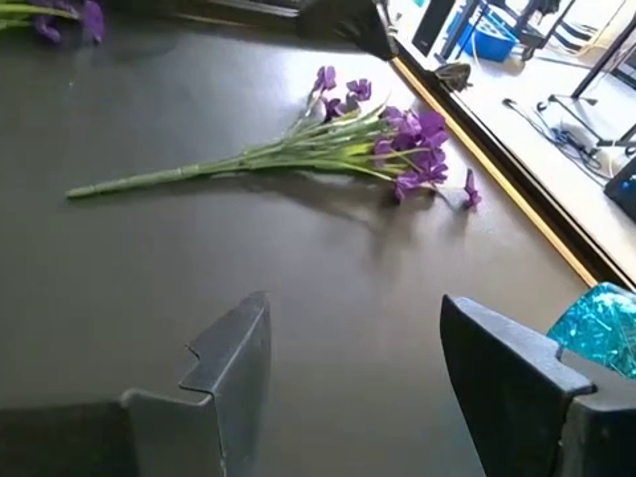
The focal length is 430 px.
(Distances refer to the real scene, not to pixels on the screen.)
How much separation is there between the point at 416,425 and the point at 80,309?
19.7cm

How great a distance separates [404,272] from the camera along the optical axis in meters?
0.33

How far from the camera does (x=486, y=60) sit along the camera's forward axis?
3518mm

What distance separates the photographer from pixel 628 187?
2518mm

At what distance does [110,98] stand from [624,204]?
9.790ft

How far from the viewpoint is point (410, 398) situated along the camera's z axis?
25.9 centimetres

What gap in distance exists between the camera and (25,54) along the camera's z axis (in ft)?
1.16

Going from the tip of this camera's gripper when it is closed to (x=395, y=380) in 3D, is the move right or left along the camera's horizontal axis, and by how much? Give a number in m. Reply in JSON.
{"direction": "right", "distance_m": 0.034}

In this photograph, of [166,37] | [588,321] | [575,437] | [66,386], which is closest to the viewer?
[575,437]

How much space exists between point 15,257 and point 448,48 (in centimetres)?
338.9

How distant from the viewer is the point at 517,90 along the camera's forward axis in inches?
129.01

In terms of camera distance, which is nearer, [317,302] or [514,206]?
[317,302]

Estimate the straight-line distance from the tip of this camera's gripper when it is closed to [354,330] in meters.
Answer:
0.17

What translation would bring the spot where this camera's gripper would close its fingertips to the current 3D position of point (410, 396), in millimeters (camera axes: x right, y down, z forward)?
(42, 77, 150)

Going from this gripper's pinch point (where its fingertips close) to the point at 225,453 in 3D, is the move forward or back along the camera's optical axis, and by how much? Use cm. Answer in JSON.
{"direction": "back", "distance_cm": 4.2}

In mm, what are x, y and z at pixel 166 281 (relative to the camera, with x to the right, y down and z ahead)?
(-90, 25, 258)

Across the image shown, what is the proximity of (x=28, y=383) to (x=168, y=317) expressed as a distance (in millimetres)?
69

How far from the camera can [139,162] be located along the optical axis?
0.32m

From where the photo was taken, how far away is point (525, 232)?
1.389 ft

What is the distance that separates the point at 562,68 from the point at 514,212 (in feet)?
14.98

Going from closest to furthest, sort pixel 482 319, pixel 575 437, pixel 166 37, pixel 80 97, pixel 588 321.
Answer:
1. pixel 575 437
2. pixel 482 319
3. pixel 588 321
4. pixel 80 97
5. pixel 166 37

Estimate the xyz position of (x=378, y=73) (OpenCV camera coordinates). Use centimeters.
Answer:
(7.9, -21.6, 56.2)

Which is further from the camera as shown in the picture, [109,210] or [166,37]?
[166,37]

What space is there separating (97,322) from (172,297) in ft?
0.13

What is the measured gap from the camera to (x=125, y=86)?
0.37 meters

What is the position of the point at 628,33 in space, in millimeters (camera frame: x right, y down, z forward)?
(2195, -1447, 2949)
